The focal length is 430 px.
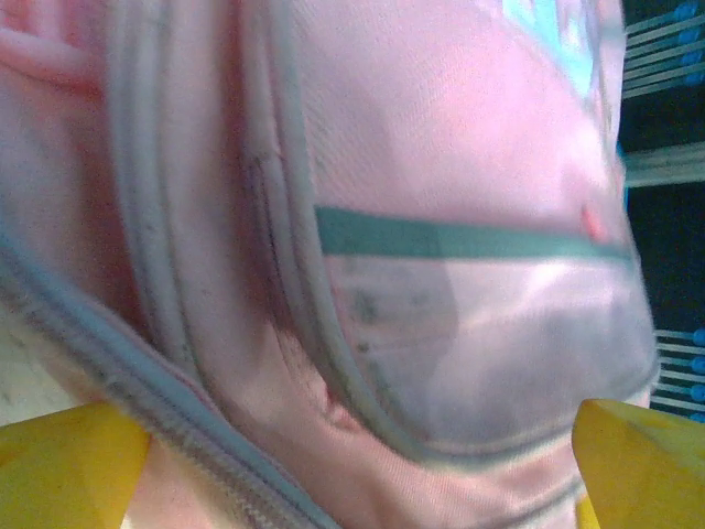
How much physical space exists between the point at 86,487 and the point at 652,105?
2.275ft

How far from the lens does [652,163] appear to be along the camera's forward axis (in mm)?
642

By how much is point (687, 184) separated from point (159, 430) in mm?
781

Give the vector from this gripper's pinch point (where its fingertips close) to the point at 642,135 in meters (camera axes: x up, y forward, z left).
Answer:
(0.221, 0.521, -0.419)

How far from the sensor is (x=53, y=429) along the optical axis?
0.244ft

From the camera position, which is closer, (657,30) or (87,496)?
(87,496)

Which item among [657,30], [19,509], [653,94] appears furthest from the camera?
[653,94]

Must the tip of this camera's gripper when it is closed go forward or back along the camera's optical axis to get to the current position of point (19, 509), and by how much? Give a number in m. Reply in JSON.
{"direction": "back", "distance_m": 0.032}

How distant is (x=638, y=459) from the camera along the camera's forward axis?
0.07m

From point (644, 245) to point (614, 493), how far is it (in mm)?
695

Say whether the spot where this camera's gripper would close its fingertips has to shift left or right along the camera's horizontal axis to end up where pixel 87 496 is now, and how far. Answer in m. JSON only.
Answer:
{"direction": "left", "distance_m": 0.048}

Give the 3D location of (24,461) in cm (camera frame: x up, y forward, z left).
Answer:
(-3.0, 6.5, 5.0)

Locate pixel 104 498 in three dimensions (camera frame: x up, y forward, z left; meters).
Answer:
(-0.044, 0.080, 0.047)

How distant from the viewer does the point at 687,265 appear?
0.60m

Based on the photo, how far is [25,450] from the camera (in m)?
0.07

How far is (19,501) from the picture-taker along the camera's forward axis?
0.06 meters

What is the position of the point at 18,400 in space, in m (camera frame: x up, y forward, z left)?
(-0.033, 0.103, 0.081)

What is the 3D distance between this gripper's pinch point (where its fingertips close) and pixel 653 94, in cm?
63.3

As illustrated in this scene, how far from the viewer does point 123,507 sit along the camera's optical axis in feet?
0.28

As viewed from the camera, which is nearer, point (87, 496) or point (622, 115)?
point (87, 496)

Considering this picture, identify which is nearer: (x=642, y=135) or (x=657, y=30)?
(x=657, y=30)

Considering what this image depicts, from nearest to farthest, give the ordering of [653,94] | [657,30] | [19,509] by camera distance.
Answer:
1. [19,509]
2. [657,30]
3. [653,94]

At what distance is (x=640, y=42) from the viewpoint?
18.26 inches

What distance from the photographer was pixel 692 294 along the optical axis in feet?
1.94
